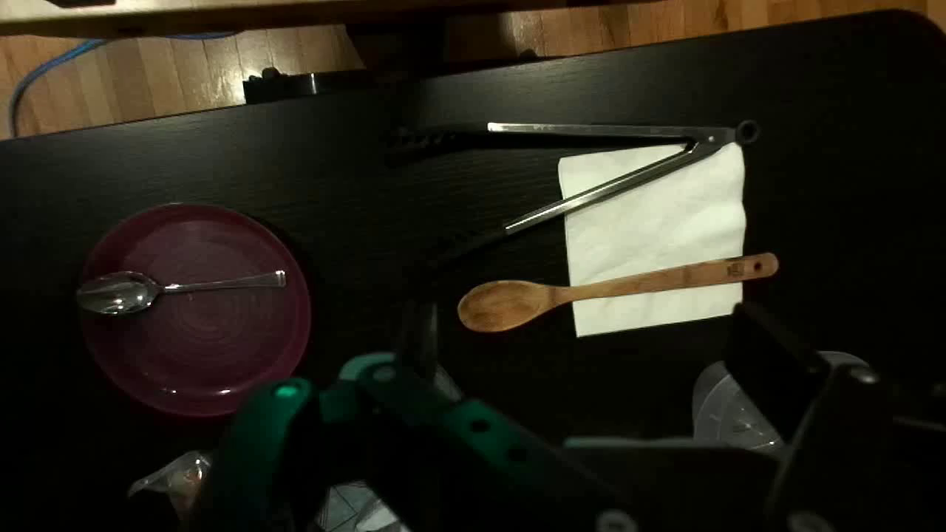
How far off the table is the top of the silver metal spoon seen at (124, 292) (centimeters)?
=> 2.9 centimetres
